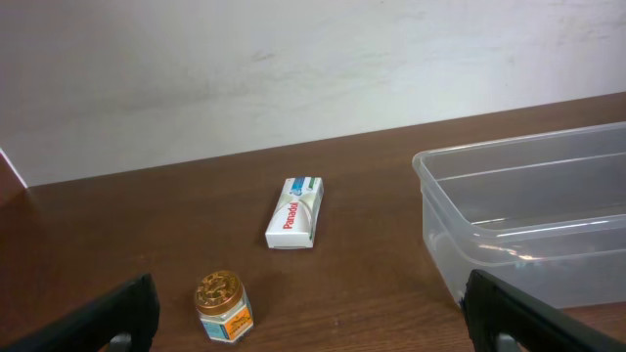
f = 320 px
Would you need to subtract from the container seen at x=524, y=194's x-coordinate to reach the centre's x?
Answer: yes
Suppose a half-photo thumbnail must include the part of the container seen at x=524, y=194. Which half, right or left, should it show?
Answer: right
